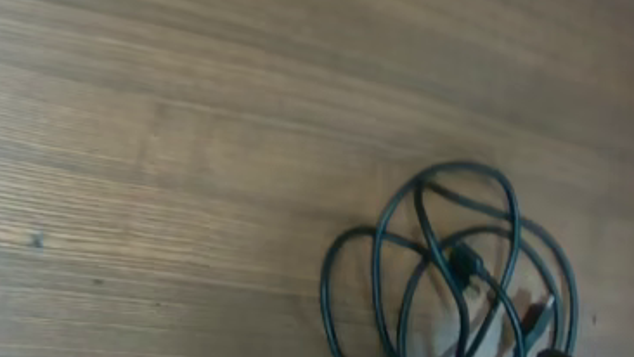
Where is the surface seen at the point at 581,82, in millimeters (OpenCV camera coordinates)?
(221, -81, 491)

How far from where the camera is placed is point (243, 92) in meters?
0.358

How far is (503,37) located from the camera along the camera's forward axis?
1.495 ft

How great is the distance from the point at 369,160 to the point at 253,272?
0.371ft

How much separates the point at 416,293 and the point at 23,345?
0.844 ft

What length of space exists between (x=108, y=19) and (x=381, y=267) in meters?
0.241

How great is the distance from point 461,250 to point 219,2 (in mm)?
241

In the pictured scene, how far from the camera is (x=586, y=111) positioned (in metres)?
0.491

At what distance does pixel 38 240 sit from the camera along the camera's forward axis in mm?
300

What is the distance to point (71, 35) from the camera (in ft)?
1.027

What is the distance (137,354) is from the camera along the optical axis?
32.1cm

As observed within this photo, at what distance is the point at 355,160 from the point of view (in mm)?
392

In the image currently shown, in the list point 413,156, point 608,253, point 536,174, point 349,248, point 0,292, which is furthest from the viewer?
point 608,253

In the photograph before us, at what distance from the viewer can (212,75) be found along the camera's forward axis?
350 mm

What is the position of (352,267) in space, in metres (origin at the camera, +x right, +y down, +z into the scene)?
(0.023, 0.061, 0.386)

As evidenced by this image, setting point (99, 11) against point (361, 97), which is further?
point (361, 97)

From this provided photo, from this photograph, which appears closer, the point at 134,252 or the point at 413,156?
the point at 134,252

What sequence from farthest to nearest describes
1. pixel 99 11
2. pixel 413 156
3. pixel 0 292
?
pixel 413 156, pixel 99 11, pixel 0 292

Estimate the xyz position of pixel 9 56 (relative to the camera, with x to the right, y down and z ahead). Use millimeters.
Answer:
(-172, -68, 298)

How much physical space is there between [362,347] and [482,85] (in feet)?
0.712

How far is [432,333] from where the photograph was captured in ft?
1.351

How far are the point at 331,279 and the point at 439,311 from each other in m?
0.091

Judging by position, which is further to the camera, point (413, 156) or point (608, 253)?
point (608, 253)
